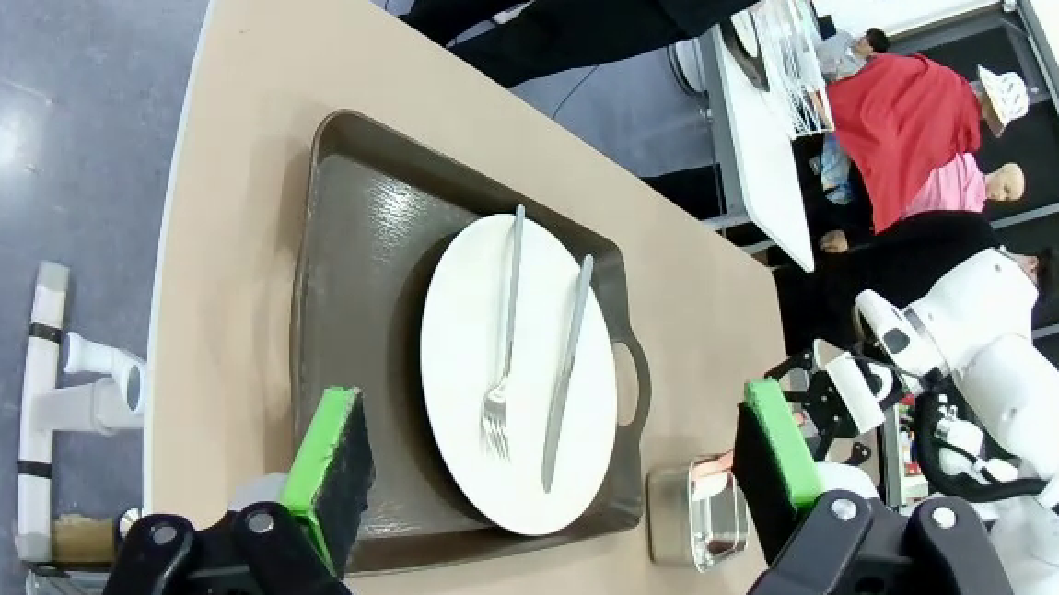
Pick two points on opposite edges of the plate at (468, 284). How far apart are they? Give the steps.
Real size ~ 25.3 cm
Opposite edges: (502, 214), (534, 535)
Apparent size = sqrt((534 - 502)**2 + (535 - 214)**2) = 323 px
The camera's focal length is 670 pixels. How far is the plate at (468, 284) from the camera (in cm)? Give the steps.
Distance from the camera = focal length * real size / apparent size = 670 * 25.3 / 323 = 52.5 cm
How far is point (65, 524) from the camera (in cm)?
82.1
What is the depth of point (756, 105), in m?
1.593
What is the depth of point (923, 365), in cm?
57.8
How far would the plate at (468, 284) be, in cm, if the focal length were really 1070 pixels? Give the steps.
Distance from the camera = focal length * real size / apparent size = 1070 * 25.3 / 323 = 83.8 cm
